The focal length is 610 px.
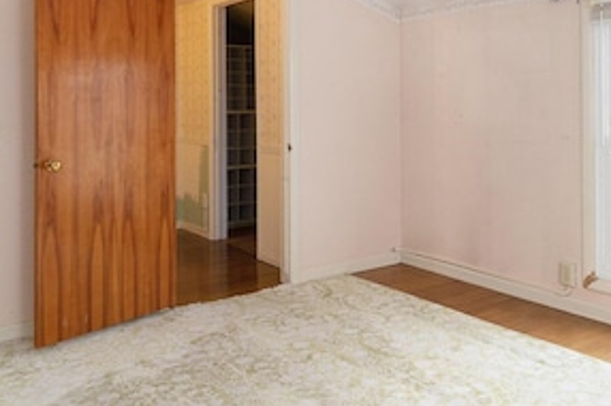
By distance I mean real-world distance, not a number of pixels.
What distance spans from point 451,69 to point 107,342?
2923mm

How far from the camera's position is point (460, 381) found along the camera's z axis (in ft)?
9.53

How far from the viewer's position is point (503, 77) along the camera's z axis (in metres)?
4.09

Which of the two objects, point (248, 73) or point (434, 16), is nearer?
point (434, 16)

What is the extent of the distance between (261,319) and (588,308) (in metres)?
1.96

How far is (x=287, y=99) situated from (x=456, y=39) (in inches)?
52.7

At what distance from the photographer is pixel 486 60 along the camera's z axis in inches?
165

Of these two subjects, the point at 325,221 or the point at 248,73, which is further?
the point at 248,73

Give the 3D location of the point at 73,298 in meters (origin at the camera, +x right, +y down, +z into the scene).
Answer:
(-1.20, 0.47, 3.44)

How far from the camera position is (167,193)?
376 cm

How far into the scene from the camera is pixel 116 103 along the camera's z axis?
11.4 feet

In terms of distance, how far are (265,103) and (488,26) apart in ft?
5.81

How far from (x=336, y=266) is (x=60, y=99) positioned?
7.77ft

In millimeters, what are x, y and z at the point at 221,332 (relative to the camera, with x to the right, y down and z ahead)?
(-453, 687, 3599)

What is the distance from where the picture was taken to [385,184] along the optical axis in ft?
16.5

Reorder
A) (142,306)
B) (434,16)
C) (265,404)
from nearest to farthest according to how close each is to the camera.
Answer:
(265,404) < (142,306) < (434,16)

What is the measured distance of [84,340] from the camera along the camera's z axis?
3500 mm

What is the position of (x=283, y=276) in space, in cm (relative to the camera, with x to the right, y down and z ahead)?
(-15, 50, 459)

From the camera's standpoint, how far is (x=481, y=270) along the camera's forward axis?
14.6 feet

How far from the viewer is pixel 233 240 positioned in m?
6.02

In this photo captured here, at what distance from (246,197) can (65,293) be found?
3144 millimetres

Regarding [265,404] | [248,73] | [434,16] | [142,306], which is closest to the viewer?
[265,404]

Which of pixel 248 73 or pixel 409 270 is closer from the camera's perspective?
pixel 409 270
